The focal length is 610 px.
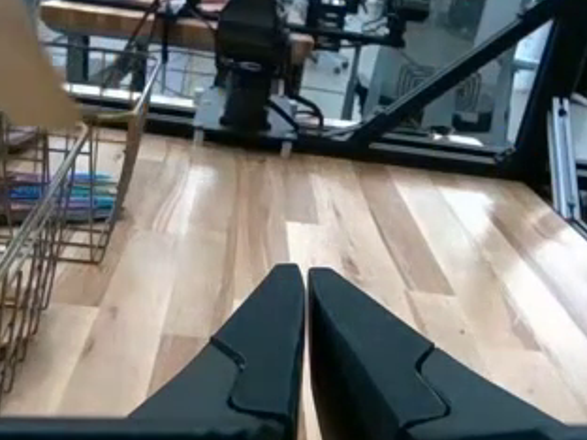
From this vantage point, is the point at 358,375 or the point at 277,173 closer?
the point at 358,375

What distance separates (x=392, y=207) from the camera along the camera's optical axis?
2.350 feet

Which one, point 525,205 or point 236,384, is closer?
point 236,384

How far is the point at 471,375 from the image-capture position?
6.8cm

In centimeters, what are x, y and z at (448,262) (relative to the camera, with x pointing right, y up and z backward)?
(15.2, -4.1, -61.5)

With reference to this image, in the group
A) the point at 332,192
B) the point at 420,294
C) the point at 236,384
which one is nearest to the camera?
the point at 236,384

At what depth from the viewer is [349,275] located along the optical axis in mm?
561

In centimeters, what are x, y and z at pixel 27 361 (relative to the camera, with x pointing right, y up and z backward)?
(-17.2, -9.2, -38.4)

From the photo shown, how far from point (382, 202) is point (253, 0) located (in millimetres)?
282

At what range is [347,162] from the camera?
836mm

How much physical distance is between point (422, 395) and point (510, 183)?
865 mm

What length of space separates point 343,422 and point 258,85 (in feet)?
2.43

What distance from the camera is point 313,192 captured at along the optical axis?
2.354 ft

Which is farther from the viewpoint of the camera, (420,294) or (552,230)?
(552,230)

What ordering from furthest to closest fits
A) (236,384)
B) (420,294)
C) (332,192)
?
1. (332,192)
2. (420,294)
3. (236,384)

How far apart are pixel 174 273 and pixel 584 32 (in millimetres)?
648

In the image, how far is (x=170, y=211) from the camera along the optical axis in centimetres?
61.2

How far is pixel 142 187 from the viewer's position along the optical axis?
65.2cm

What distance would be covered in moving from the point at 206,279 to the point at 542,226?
17.36 inches

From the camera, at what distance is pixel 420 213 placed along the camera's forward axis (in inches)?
28.31

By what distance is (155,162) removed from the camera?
719 mm

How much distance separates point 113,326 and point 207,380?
1.283ft

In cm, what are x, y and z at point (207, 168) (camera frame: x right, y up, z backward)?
(-10.4, 6.3, -72.9)
